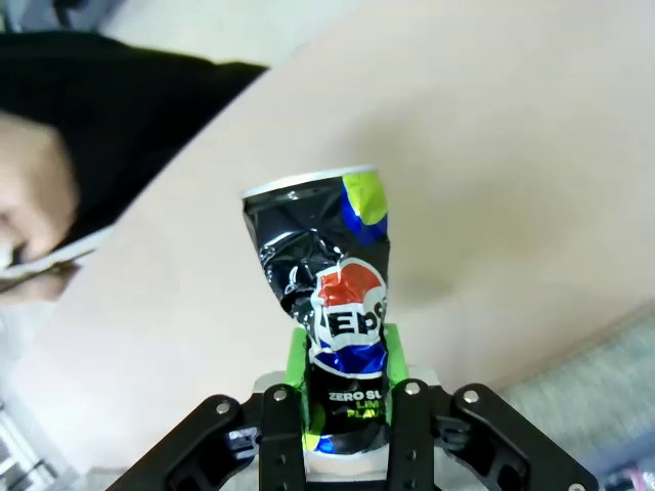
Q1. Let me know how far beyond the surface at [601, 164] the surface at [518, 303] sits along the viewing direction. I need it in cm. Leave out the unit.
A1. 4.4

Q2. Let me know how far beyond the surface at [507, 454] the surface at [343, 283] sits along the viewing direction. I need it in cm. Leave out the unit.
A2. 3.4

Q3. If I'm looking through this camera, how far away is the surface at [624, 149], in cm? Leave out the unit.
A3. 15.8

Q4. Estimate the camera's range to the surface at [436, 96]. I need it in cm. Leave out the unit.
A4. 18.7

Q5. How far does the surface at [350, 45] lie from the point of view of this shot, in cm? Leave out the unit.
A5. 19.1

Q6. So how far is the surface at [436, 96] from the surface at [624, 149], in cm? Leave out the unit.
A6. 11.6

